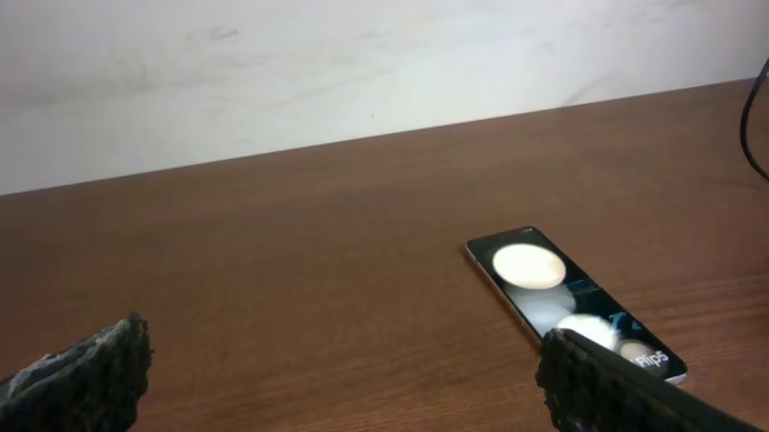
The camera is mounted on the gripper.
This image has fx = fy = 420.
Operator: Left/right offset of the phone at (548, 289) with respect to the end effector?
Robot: 5.9 inches right
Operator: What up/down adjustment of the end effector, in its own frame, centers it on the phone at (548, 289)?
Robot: 5.2 inches down
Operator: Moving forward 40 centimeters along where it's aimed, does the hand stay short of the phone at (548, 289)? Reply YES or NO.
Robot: NO
